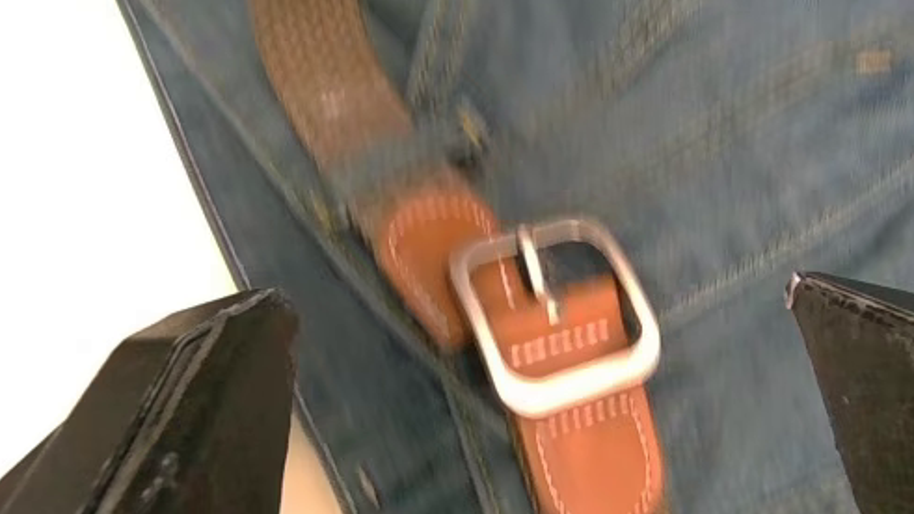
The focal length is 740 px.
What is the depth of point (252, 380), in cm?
8.1
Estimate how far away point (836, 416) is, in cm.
9.1
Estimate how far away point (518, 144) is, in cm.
20.1
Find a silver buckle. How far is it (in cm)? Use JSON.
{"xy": [533, 397], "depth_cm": 15.8}
